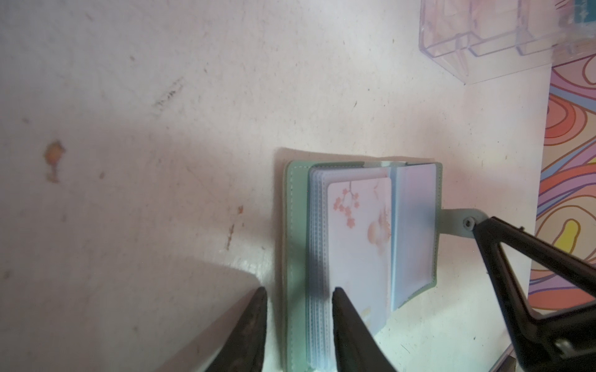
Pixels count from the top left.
[request] Distance from camera: which is greater, point (99,115) or point (428,167)?
[reply] point (428,167)
[request] How far into the scene is point (320,195), counting from the camera, in cm? Leave out the unit.
[reply] 9.7
[request] What's the depth of point (476,105) in this frame, in cm? Leave out the unit.
[reply] 23.6
[request] What depth does the camera see point (434,278) at, in cm? Leave out the unit.
[reply] 17.9
[request] Between point (431,220) and point (413,47), what's the distance, in cm? Leave out the unit.
[reply] 12.6
[request] In this image, is point (431,220) over 37 centimeters away from the camera?
[reply] No.
[request] Judging from the image, how far is point (428,167) from point (434,278), in cm? Leave out the unit.
[reply] 9.2
[request] Distance of point (413,47) from camera < 40 centimeters?
[reply] Yes.
